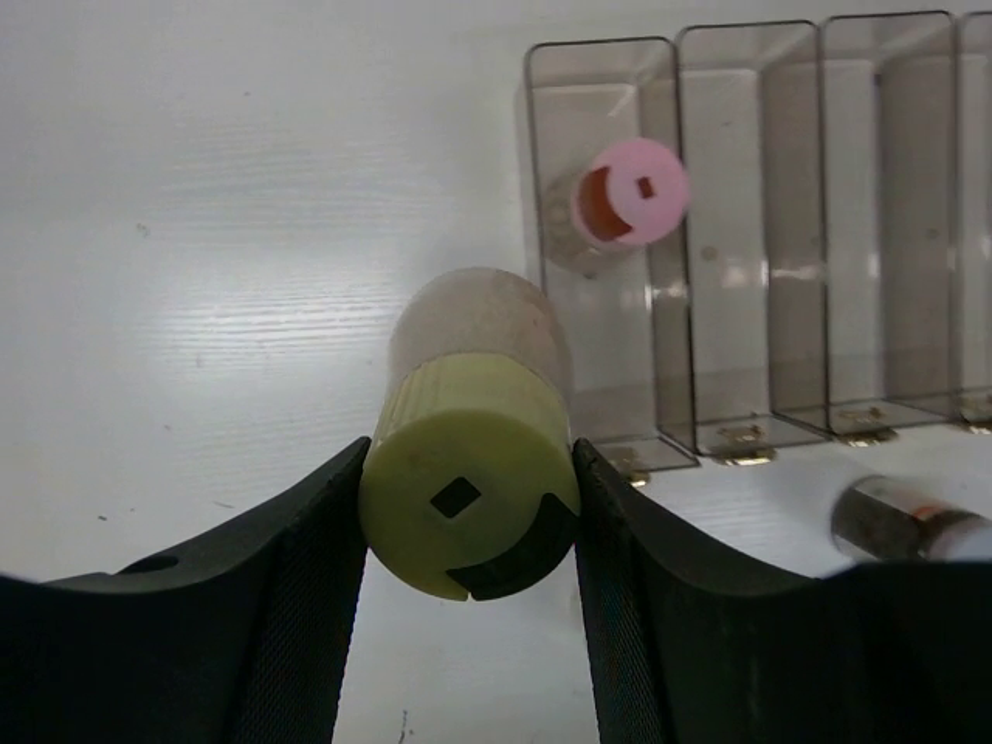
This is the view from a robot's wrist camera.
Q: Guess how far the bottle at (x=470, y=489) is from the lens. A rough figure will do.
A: The camera sees the bottle at (x=470, y=489) at a depth of 5 in.
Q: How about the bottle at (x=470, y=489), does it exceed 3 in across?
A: No
